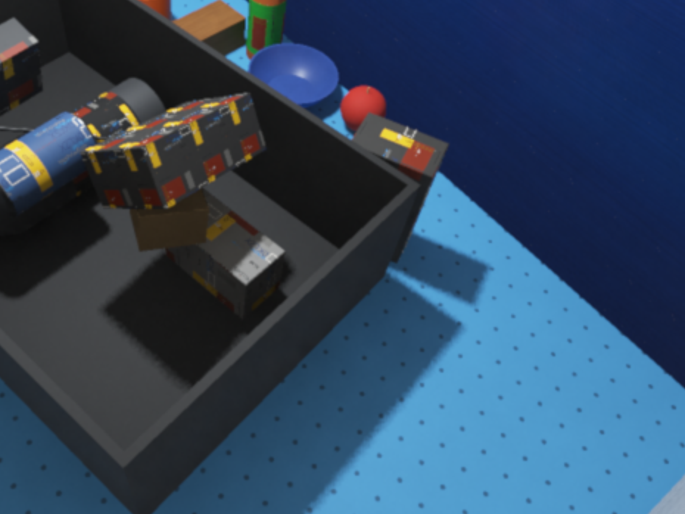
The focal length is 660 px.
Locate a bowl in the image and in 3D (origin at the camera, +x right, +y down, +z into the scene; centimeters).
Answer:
[295,72], at (-7.4, -28.3, 101.9)

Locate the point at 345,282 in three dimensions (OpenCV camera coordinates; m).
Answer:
(0.002, 0.026, 0.684)

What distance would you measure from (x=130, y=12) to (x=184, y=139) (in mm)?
307

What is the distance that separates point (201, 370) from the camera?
27.95 inches

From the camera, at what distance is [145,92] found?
0.82 meters

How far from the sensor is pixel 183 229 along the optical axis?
0.68 meters

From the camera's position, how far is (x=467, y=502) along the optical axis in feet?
2.24

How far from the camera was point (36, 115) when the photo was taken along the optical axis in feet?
2.91

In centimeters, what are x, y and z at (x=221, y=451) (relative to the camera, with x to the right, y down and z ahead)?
(-12.4, 20.0, 66.5)

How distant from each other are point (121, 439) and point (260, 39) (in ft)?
2.05

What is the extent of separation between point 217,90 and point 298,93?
0.22 metres

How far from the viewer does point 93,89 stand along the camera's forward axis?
935 mm

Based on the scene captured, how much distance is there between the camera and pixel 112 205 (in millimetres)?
638

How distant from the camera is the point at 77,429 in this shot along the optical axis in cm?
51.2

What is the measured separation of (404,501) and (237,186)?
444 millimetres
